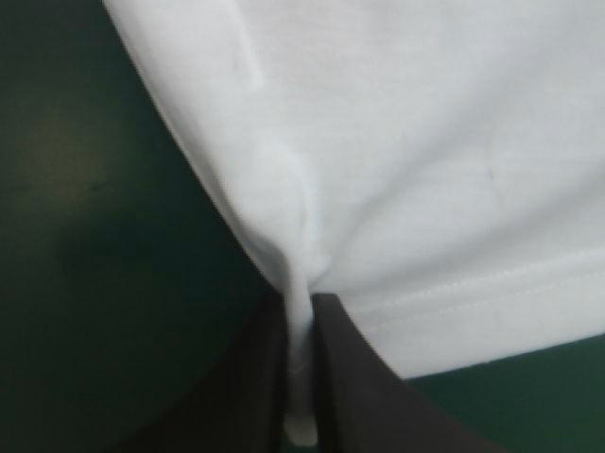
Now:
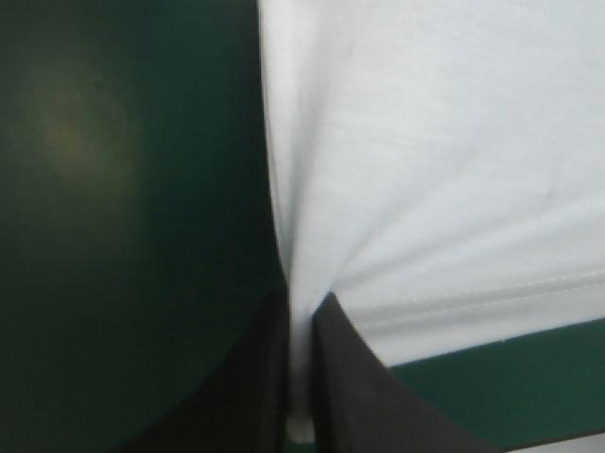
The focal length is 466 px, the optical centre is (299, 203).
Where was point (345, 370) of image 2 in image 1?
on the gripper
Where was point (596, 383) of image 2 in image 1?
out of view
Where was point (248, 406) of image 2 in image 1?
on the gripper
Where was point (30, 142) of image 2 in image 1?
out of view
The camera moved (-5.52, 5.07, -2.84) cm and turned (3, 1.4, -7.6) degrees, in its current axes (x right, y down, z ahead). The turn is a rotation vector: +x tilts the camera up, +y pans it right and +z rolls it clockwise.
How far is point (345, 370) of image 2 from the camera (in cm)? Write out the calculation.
Match in image 1: it moves with the camera, so can't triangulate
Estimated depth ≈ 8.1 cm
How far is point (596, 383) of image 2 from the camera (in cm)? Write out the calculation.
Match in image 1: out of view, so can't triangulate
Estimated depth ≈ 16.8 cm
